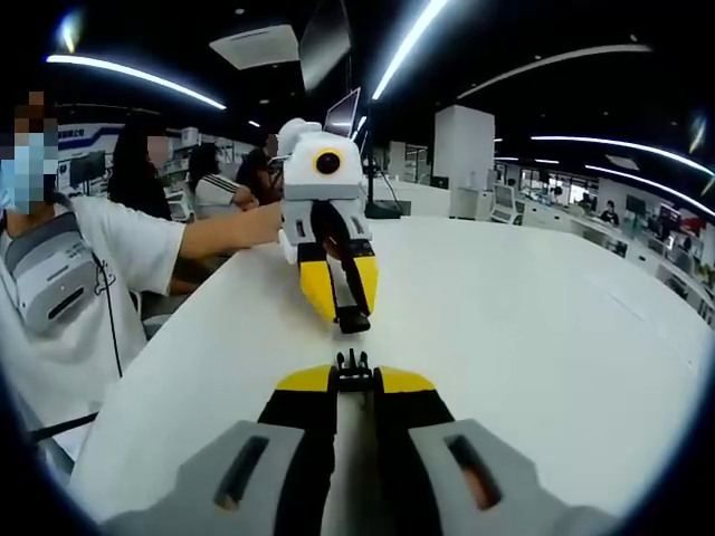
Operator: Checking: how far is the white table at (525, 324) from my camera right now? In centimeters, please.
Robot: 17.1 centimeters.
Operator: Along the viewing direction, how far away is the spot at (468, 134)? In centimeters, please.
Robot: 396.1 centimeters.
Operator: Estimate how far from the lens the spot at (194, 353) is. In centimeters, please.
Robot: 13.3 centimeters.
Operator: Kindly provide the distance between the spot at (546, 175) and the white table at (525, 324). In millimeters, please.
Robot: 6070 millimeters.
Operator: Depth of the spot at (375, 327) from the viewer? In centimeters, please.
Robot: 17.8 centimeters.
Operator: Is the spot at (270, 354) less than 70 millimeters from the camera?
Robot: No.
